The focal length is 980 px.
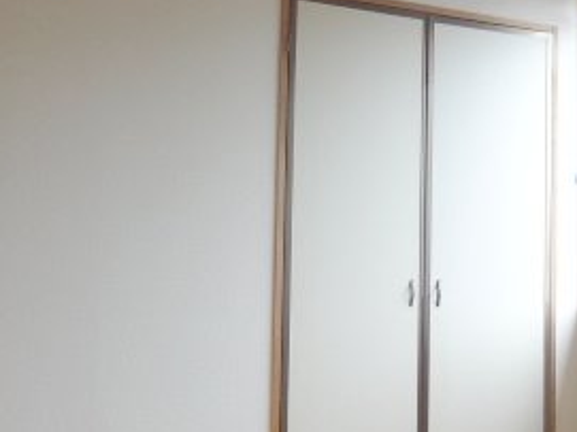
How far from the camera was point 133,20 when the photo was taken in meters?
3.23

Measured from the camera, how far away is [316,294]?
335 centimetres

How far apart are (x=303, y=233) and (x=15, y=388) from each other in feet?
3.40

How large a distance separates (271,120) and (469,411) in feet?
4.15

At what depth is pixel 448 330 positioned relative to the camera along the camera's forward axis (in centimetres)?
349

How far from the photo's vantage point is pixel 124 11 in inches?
127

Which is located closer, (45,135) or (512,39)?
(45,135)

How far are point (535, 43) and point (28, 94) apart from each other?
1865 millimetres

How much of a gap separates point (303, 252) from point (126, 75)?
31.8 inches

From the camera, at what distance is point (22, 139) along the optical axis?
3092 millimetres

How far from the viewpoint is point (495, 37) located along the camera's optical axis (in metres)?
3.67

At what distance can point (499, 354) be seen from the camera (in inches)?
140

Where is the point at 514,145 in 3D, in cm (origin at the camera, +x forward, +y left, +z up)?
(366, -85, 27)

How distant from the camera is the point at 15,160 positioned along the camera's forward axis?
3083 millimetres

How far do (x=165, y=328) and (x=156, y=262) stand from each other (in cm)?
21

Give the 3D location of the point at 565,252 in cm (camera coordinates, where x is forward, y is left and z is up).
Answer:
(370, -107, -14)

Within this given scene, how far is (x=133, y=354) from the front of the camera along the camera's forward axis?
3141mm

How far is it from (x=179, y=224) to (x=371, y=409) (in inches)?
36.0

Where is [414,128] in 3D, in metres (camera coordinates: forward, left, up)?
(3.51, -0.45, 0.31)
